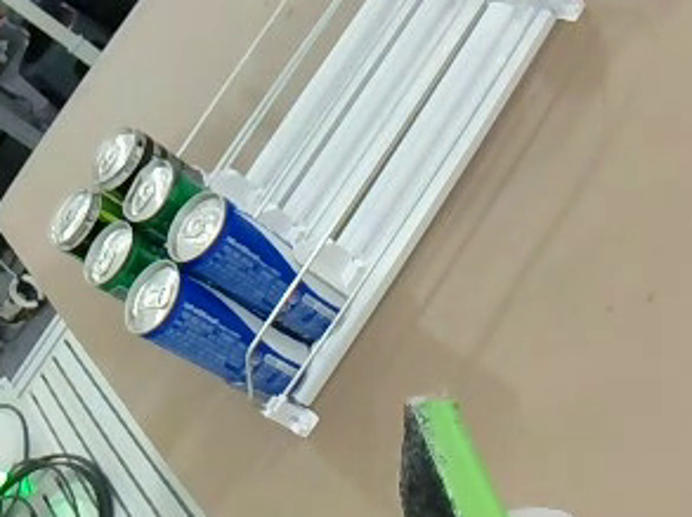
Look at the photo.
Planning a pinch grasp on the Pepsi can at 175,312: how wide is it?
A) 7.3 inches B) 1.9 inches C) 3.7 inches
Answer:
B)
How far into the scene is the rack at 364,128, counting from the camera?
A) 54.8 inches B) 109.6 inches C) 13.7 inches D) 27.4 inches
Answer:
D)
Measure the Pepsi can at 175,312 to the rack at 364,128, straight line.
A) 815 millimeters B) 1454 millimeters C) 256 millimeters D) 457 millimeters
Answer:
C)
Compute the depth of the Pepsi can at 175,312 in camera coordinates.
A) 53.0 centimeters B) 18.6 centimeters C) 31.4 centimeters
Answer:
A)
